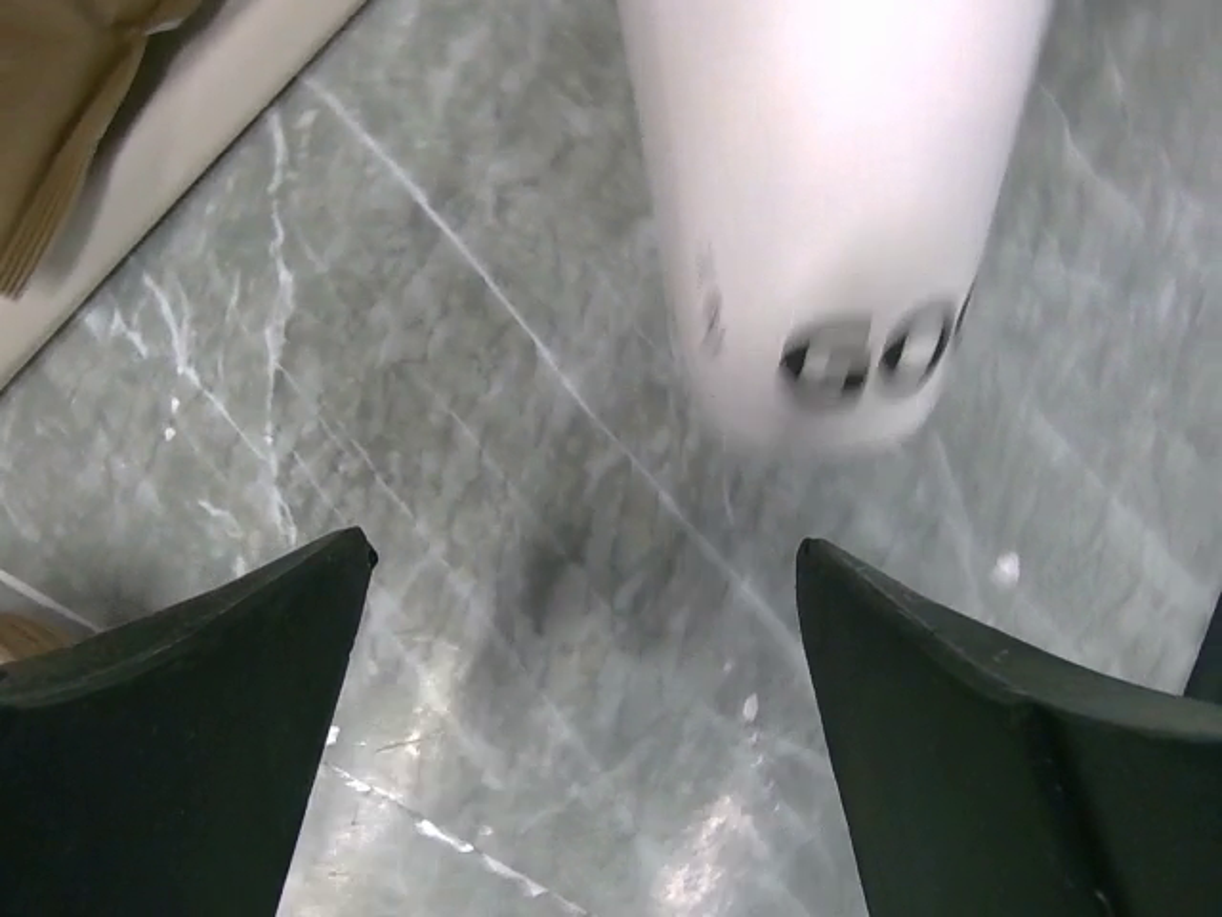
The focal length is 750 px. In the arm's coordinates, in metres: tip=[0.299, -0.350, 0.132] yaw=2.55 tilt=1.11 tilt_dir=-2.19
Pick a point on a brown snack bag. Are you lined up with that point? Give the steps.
Brown snack bag: at (69, 52)
Where the gripper would land if it went straight down: (576, 587)
Gap right in the picture ≈ -0.164 m
Gap up in the picture ≈ 0.162 m
Picture right, in the arm's axes = (cos(yaw), sin(yaw)) = (cos(2.55), sin(2.55)) = (-0.830, 0.558)
Picture up, in the arm's axes = (-sin(yaw), cos(yaw)) = (-0.558, -0.830)
Move = gap right * picture right + gap up * picture up = -0.164 * (-0.830, 0.558) + 0.162 * (-0.558, -0.830) = (0.046, -0.226) m
Target = tip + move = (0.299, -0.350) + (0.046, -0.226) = (0.345, -0.576) m
Distance to move = sqrt(0.046^2 + (-0.226)^2) = 0.231 m
Lined up (within 0.02 m)? 0.231 >= 0.02, so no
